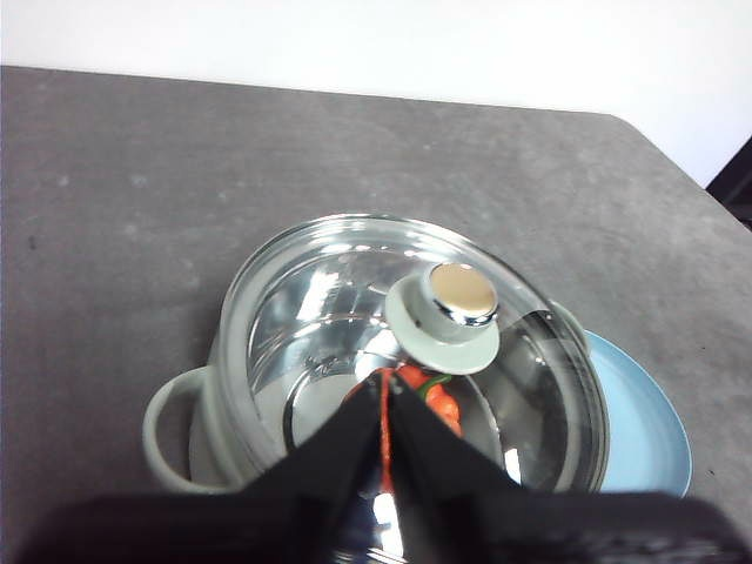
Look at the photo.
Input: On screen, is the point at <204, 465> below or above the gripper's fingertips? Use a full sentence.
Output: The point at <204, 465> appears below the gripper's fingertips in the photo.
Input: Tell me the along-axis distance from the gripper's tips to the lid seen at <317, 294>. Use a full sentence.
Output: In the gripper's forward direction, the gap from the tips to the lid seen at <317, 294> measures 24.2 centimetres.
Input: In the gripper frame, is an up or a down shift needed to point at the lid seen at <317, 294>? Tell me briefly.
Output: Go down.
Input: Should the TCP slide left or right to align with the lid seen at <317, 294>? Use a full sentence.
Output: Relative to the gripper, the lid seen at <317, 294> is on the left.
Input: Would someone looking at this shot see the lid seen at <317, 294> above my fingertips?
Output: Yes.
